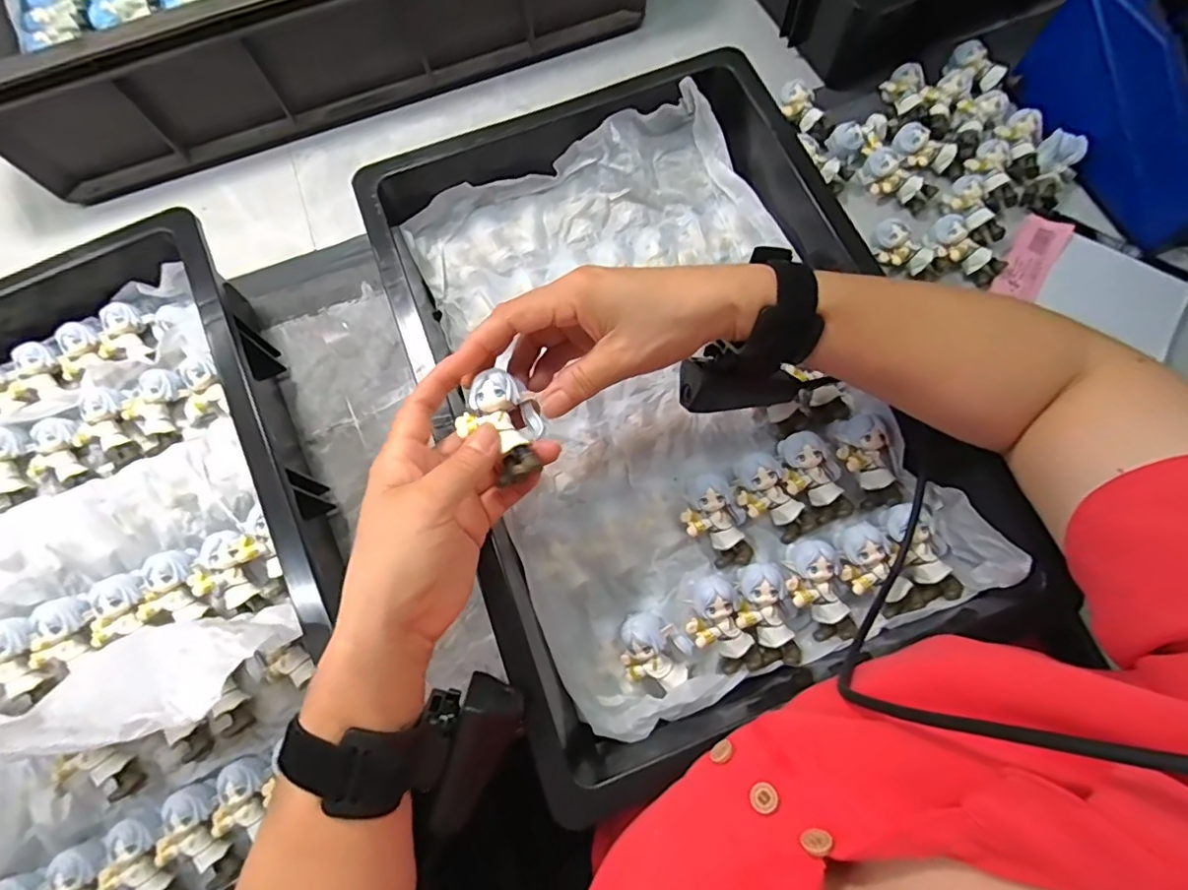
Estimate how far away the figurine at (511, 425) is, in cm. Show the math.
Opposite edges: (469, 387), (541, 470)
True span: about 5.7 cm
Apparent span = sqrt((541 - 469)^2 + (470 - 387)^2) = 110 px
Focal length: about 550 px
Depth = focal length * true span / apparent span = 550 * 5.7 / 110 = 28.5 cm
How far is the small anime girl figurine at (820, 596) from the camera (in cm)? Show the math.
Opposite edges: (802, 539), (828, 639)
True span: about 6.4 cm
Apparent span = sqrt((828 - 802)^2 + (639 - 539)^2) = 103 px
Depth = focal length * true span / apparent span = 550 * 6.4 / 103 = 34.2 cm
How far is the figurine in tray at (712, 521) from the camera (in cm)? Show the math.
Opposite edges: (697, 478), (730, 566)
True span: about 6.2 cm
Apparent span = sqrt((730 - 697)^2 + (566 - 478)^2) = 94 px
Depth = focal length * true span / apparent span = 550 * 6.2 / 94 = 36.3 cm
